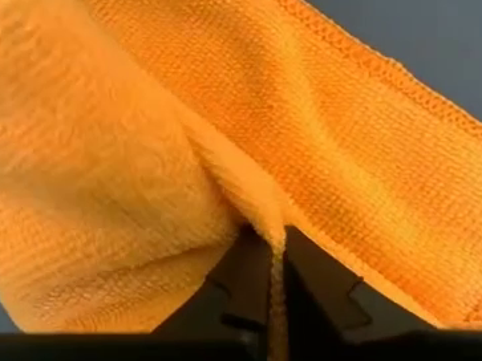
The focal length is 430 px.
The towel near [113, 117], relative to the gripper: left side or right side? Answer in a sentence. I'm going with left.
